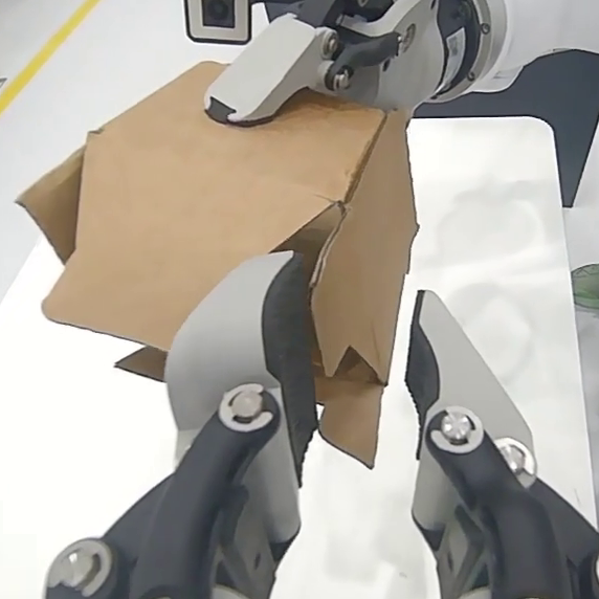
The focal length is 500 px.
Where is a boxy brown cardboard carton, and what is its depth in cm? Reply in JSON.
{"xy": [169, 197], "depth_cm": 14.3}
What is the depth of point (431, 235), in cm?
50.7
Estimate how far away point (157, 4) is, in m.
2.40
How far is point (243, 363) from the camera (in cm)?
9.9
